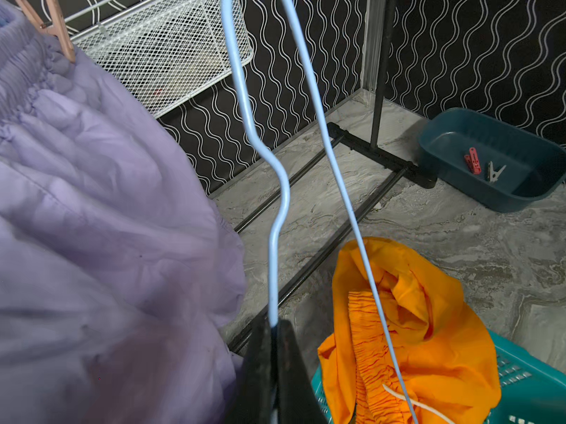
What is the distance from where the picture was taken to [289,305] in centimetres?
47.6

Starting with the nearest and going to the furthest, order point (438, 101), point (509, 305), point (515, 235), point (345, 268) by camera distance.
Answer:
point (345, 268)
point (509, 305)
point (515, 235)
point (438, 101)

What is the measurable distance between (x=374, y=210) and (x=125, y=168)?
1.590 ft

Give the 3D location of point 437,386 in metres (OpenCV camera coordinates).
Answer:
(0.199, 0.211, 0.322)

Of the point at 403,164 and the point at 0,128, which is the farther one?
the point at 403,164

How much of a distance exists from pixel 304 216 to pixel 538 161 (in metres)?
0.499

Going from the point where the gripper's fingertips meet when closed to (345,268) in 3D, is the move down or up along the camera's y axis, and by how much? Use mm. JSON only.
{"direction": "down", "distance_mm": 37}

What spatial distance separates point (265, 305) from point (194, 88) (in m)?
0.390

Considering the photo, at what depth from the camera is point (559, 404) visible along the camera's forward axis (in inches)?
11.28

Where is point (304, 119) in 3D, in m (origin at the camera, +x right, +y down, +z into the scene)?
(0.065, -0.276, 0.741)

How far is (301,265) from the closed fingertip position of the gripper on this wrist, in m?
0.422

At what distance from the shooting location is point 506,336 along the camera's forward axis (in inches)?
15.52

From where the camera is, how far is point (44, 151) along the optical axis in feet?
0.501

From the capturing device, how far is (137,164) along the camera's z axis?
0.231 meters

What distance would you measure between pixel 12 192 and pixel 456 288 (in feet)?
1.376

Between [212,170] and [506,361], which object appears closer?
[506,361]

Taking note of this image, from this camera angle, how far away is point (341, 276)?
1.242 ft

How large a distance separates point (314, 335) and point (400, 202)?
12.94 inches

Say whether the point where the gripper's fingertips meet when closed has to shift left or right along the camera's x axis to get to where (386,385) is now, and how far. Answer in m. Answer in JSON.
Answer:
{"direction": "right", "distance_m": 0.136}

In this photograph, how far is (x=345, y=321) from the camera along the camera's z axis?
0.333m

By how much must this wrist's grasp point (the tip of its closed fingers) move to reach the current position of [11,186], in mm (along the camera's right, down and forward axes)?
(-149, -60, 31)

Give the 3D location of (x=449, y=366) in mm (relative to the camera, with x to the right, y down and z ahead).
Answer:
(219, 191, 328)

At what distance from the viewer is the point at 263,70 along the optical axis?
56.6 centimetres

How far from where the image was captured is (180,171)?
0.314 metres

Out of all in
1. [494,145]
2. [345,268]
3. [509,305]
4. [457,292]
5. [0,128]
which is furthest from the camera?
[494,145]

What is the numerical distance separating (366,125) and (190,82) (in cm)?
52.0

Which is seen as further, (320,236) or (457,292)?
(320,236)
